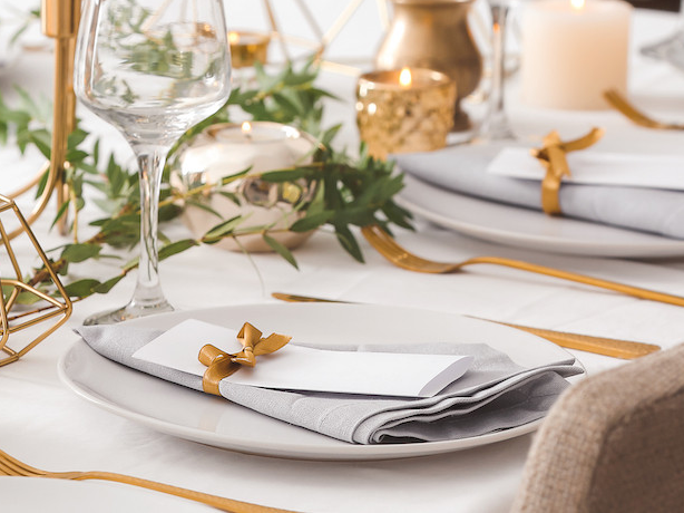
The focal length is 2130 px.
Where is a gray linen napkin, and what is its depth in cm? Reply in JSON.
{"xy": [379, 417], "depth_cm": 104.2}
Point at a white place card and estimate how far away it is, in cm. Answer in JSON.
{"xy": [309, 364], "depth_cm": 111.4}
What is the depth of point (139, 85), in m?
1.168
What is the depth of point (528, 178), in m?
1.465
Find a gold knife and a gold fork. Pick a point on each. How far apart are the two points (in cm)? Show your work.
Gold knife: pixel (540, 332), depth ≈ 123.5 cm
Gold fork: pixel (511, 263), depth ≈ 135.1 cm
Gap in the image plane ≈ 3.5 cm
Depth gap = 135.1 - 123.5 = 11.6 cm
Straight-line distance = sqrt(gap in the image plane^2 + depth gap^2) = sqrt(3.5^2 + 11.6^2) = 12.1 cm
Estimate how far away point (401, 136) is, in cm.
159.2
